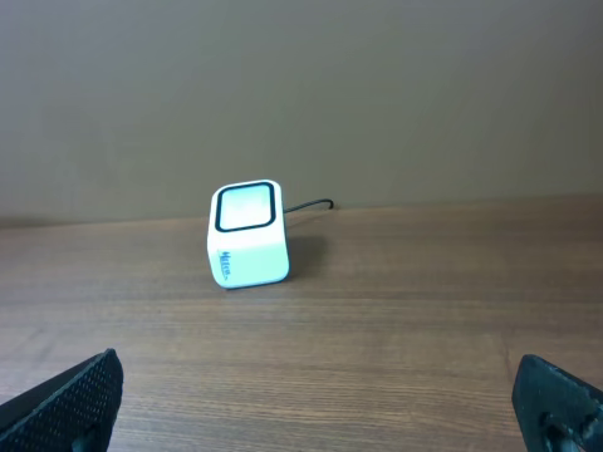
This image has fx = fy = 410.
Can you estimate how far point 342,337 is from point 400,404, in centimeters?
8.9cm
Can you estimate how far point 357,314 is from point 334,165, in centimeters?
27.0cm
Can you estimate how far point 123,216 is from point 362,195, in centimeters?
42.3cm
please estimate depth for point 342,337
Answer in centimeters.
37.7cm
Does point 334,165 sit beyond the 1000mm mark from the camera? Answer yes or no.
no
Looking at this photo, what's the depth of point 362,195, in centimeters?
61.8cm
